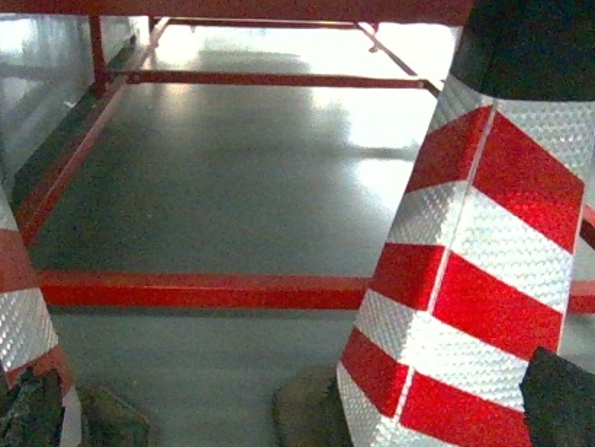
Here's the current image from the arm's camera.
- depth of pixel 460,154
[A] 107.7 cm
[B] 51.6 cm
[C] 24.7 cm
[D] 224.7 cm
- [B]
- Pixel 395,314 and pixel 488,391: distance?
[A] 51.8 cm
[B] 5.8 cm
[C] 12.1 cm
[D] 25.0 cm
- [C]
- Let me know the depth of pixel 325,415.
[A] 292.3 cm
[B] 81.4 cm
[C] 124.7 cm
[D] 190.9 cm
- [B]
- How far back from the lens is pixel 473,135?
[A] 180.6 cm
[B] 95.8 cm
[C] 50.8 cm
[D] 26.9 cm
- [C]
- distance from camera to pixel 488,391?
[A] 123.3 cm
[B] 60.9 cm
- [B]
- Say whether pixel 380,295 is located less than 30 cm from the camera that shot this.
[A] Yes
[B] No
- [B]
